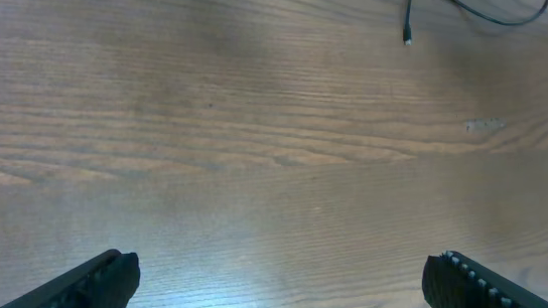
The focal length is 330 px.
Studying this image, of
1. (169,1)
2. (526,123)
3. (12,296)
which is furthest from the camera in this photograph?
(526,123)

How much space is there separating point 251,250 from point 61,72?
0.875 ft

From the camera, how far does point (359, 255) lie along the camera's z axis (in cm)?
40.3

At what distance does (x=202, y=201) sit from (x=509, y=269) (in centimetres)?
46.2

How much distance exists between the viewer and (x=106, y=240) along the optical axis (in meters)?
0.322

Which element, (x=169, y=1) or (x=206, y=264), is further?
(x=169, y=1)

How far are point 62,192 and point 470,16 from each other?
62.0 cm

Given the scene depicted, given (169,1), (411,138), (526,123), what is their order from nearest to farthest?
(169,1), (411,138), (526,123)

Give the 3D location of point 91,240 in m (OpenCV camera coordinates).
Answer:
(-0.176, 0.083, 0.318)

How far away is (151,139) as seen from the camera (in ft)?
1.139

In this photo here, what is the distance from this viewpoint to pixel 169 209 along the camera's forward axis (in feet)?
1.127

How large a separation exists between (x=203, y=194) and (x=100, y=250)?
111 millimetres

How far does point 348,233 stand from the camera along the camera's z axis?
1.320 ft

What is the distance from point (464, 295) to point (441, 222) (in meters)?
0.415

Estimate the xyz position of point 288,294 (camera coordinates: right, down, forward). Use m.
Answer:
(0.017, 0.159, 0.370)

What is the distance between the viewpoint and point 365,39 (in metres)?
0.449

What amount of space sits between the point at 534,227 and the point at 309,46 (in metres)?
0.455

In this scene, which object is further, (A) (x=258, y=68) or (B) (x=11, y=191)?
(A) (x=258, y=68)

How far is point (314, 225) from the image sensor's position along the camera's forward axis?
1.279 ft

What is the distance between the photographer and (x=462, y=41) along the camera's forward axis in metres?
0.508

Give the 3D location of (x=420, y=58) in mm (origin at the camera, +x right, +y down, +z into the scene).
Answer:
(217, -141, 476)

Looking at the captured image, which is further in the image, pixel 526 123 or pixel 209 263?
pixel 526 123

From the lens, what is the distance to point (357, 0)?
45.4 centimetres
